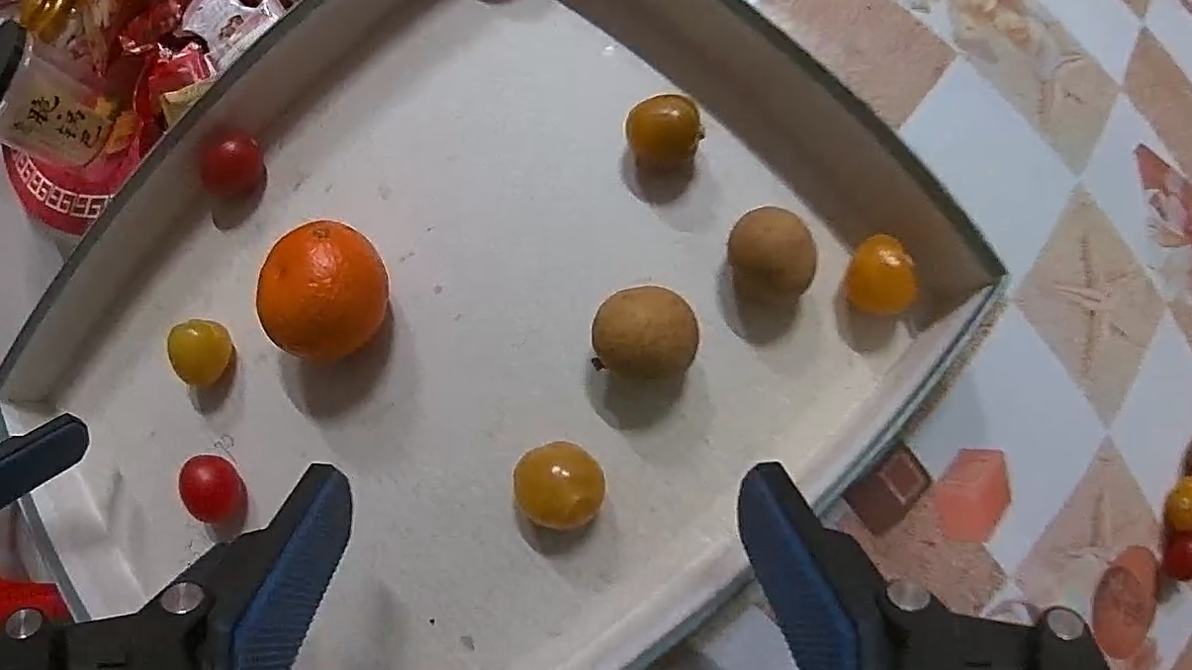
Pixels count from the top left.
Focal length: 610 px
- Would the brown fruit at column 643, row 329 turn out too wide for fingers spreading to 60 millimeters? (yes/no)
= No.
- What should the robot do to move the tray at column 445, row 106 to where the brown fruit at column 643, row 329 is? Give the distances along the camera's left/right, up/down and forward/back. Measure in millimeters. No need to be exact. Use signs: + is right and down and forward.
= [56, 71, -44]
